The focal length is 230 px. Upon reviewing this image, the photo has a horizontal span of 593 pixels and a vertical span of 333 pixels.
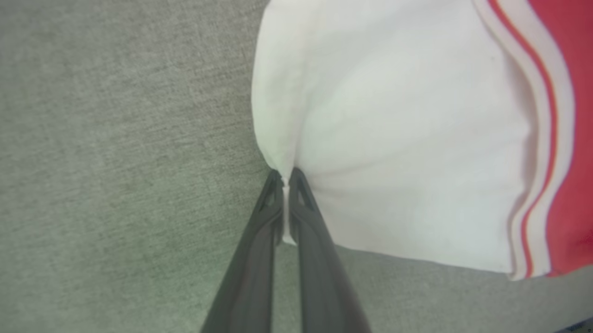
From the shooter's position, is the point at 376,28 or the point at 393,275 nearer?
the point at 376,28

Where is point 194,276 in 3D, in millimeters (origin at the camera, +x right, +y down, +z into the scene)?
(-44, 53, 100)

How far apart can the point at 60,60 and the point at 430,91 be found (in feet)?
0.481

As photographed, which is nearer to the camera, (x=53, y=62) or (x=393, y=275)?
(x=53, y=62)

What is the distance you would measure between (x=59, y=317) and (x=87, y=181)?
0.074 metres

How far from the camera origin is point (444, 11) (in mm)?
87

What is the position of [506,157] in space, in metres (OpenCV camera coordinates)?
(0.095, -0.001, 0.097)

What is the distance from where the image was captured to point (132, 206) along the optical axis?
0.304ft

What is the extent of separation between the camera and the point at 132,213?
9.3cm

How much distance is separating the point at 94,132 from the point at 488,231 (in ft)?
0.582

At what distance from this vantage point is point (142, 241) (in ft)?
0.312

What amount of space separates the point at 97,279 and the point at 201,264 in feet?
0.157

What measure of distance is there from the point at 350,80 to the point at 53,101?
0.386ft

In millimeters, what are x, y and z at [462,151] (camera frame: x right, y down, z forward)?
(73, -3, 96)

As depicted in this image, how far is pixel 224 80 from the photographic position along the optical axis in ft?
0.282

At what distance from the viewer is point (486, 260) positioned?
107mm

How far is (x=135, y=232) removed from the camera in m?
0.094

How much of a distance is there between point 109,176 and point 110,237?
0.089 ft

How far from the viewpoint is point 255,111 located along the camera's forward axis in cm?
8.9

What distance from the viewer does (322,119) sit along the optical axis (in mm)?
91
